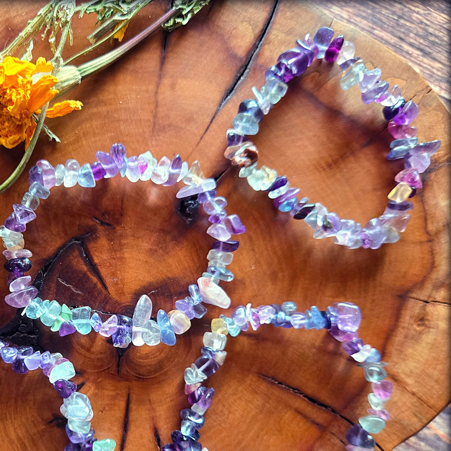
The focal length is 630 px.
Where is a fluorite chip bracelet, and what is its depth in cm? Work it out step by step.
Pixel: (144, 304)
Endpoints: (3, 253), (238, 245)
Size in the image = sqrt((238 - 3)**2 + (253 - 245)**2) = 235 px
Physical size ~ 7.1 cm
Depth = focal length * physical size / size in the image = 630 * 7.1 / 235 = 19.0 cm
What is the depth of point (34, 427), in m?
0.196
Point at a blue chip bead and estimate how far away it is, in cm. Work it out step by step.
Pixel: (165, 328)
Endpoints: (159, 310), (170, 345)
Size in the image = sqrt((170 - 159)**2 + (345 - 310)**2) = 37 px
Physical size ~ 1.1 cm
Depth = focal length * physical size / size in the image = 630 * 1.1 / 37 = 18.7 cm
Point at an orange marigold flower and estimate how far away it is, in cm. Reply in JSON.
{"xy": [15, 95], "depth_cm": 16.8}
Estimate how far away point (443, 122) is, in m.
0.195
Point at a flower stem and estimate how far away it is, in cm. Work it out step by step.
Pixel: (122, 47)
Endpoints: (81, 75), (177, 10)
Size in the image = sqrt((177 - 81)**2 + (75 - 10)**2) = 116 px
Physical size ~ 3.5 cm
Depth = focal length * physical size / size in the image = 630 * 3.5 / 116 = 19.0 cm
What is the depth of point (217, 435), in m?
0.197
